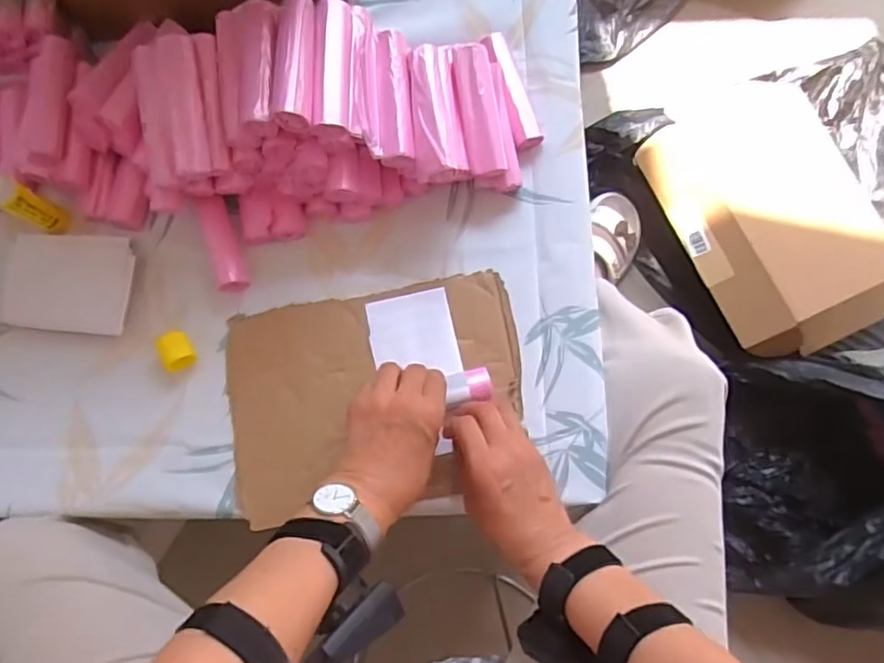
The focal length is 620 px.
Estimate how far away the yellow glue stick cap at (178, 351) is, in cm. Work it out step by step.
Endpoints: (166, 332), (184, 369)
True size ≈ 3.8 cm
Apparent size = √((184 − 166)² + (369 − 332)²) = 41 px
Depth = focal length × true size ÷ apparent size = 620 × 3.8 ÷ 41 = 57.5 cm
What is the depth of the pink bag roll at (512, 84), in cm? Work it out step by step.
Endpoints: (492, 33), (531, 147)
True size ≈ 12.0 cm
Apparent size = √((531 − 492)² + (147 − 33)²) = 120 px
Depth = focal length × true size ÷ apparent size = 620 × 12.0 ÷ 120 = 62.0 cm
